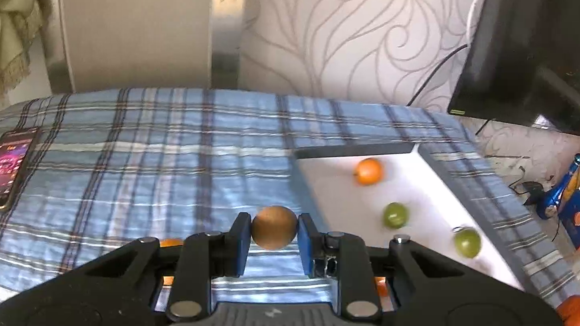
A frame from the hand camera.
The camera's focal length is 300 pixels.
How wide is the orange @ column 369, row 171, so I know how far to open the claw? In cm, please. Approximately 3.3 cm
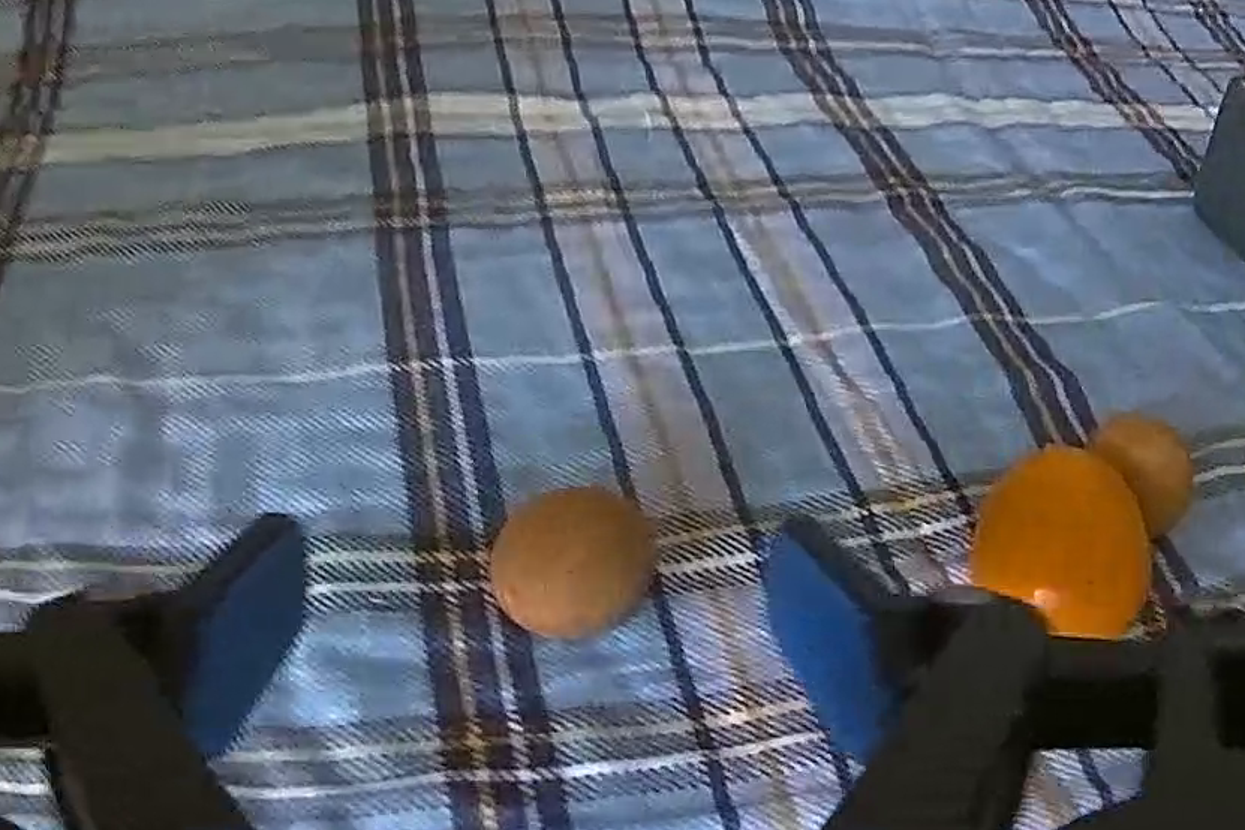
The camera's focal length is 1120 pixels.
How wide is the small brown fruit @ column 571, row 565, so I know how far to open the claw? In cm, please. Approximately 2.6 cm
